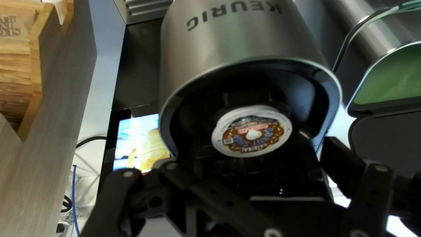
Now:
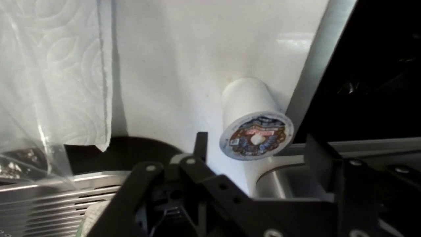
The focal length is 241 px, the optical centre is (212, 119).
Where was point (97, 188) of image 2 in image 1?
out of view
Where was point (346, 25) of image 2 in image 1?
out of view
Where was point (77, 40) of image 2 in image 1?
out of view
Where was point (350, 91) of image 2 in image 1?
out of view
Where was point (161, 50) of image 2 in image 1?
out of view
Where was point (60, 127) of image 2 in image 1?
out of view
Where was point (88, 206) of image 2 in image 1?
out of view
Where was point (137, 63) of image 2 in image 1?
out of view
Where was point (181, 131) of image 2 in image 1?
out of view
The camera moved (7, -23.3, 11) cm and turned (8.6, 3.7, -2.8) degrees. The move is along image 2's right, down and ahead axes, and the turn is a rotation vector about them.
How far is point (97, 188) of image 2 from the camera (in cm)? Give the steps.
Same point in image 1: out of view, so can't triangulate
Depth by eye: about 19.1 cm
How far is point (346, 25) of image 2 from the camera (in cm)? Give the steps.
Same point in image 1: out of view, so can't triangulate
Depth by eye: about 15.0 cm
